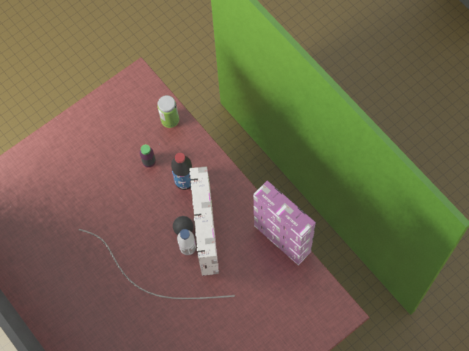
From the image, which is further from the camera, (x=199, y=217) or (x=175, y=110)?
(x=175, y=110)

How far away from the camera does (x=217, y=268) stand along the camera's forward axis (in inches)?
113.78

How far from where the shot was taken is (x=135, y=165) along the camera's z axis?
3.098 meters

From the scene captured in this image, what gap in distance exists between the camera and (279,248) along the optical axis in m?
2.974

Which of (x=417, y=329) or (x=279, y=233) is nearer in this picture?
(x=279, y=233)

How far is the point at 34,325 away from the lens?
2.905 meters

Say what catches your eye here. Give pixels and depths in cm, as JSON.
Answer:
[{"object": "box", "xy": [283, 222], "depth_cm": 272.5}]

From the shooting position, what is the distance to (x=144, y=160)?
304.0 centimetres

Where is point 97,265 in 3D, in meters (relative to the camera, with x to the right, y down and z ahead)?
(-0.436, 0.287, 2.972)

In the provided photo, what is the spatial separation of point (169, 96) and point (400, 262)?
104.8cm

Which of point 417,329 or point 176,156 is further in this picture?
point 417,329

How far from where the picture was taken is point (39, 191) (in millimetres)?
3073

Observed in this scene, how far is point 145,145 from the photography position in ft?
9.879

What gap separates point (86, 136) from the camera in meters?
3.142

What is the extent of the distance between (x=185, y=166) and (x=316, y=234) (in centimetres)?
105.6

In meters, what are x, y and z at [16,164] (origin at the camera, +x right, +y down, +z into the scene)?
(-0.725, -0.035, 3.110)

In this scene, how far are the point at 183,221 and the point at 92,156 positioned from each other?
409mm

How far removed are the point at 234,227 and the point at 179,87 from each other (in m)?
1.235
